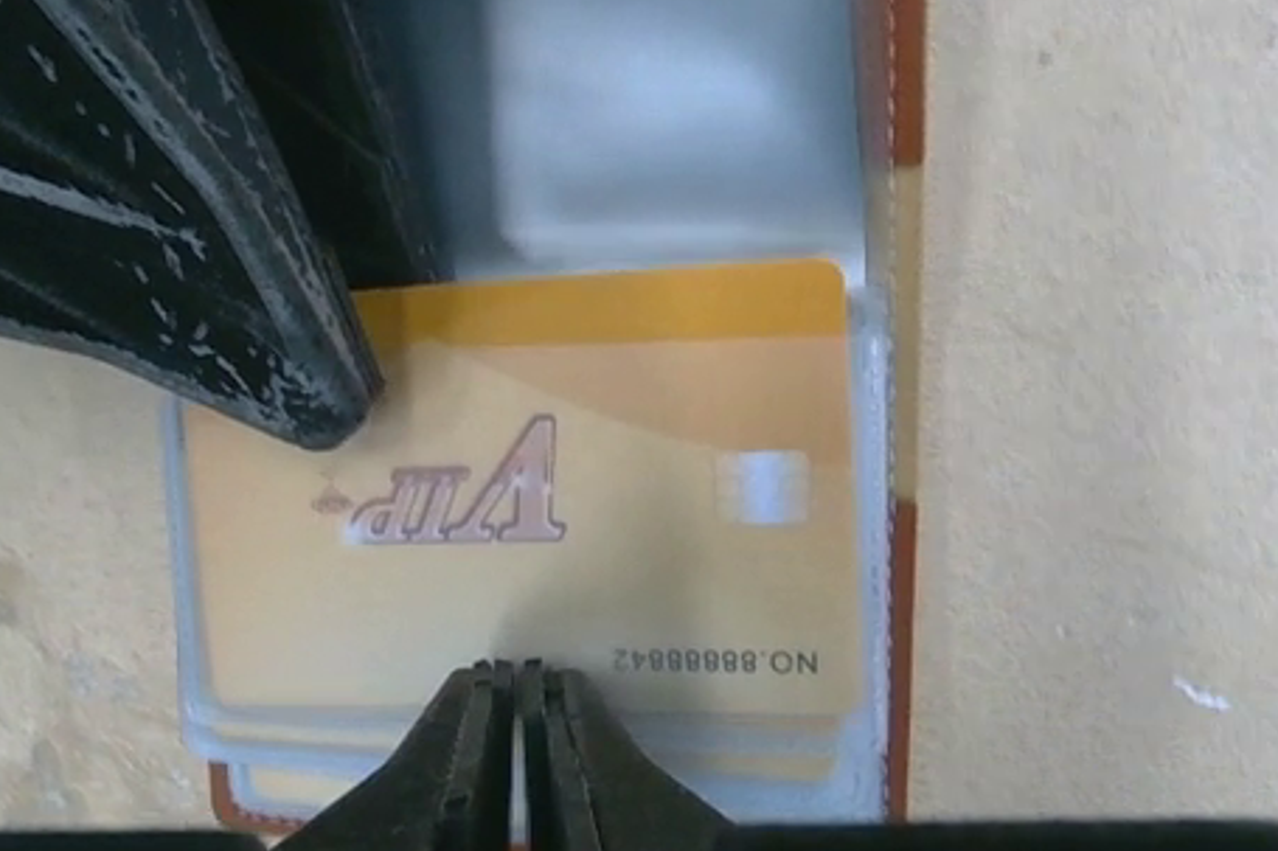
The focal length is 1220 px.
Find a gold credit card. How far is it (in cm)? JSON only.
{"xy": [577, 509], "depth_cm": 14.4}
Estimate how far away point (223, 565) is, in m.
0.162
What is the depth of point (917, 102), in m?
0.146
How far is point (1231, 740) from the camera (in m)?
0.152
